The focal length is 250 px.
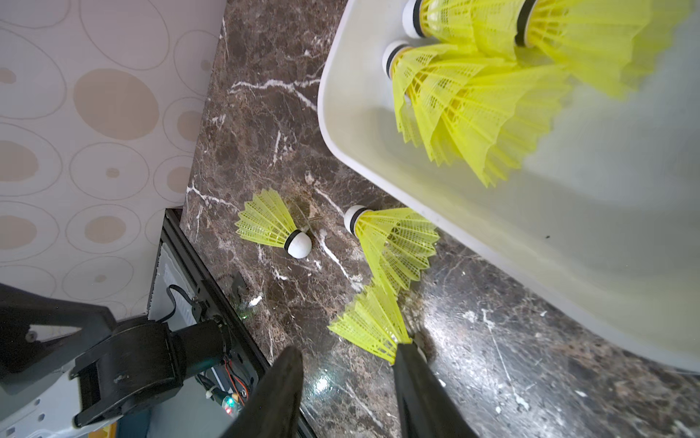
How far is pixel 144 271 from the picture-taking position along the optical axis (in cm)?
56.4

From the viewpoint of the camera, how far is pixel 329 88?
0.606 ft

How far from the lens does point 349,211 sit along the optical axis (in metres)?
0.22

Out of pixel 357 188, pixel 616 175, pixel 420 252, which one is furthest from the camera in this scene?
pixel 357 188

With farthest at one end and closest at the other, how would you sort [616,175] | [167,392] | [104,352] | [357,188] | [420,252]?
[167,392]
[104,352]
[357,188]
[420,252]
[616,175]

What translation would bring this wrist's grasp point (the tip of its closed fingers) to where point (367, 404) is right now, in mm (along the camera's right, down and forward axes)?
(17, 118, 142)

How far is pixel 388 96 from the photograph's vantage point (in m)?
0.22

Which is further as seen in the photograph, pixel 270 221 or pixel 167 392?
pixel 167 392

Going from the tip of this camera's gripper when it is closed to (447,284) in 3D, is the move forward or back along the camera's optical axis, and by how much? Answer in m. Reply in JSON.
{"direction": "forward", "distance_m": 0.099}

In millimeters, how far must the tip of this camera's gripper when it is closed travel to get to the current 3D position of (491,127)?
123

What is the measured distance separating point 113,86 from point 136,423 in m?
0.68

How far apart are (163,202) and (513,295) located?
63.0 cm

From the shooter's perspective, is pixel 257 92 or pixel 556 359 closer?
pixel 556 359

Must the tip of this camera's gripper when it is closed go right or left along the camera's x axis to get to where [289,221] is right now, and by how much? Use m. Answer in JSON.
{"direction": "left", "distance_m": 0.068}

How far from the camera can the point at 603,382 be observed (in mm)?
143

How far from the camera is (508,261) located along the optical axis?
114 mm

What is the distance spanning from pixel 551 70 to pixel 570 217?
0.266ft

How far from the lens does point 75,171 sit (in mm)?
407

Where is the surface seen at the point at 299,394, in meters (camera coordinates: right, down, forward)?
(-0.019, 0.061, 0.091)

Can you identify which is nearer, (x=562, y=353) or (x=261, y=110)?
(x=562, y=353)

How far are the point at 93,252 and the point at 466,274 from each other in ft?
2.15

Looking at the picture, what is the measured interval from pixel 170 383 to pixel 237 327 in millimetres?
94

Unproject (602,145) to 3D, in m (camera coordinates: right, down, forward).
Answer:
(0.146, -0.039, 0.141)

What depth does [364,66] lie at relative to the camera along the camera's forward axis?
0.659ft

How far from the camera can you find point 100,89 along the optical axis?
0.39m

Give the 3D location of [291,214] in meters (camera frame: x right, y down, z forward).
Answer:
(-0.070, -0.004, 0.301)

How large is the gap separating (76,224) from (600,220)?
27.71 inches
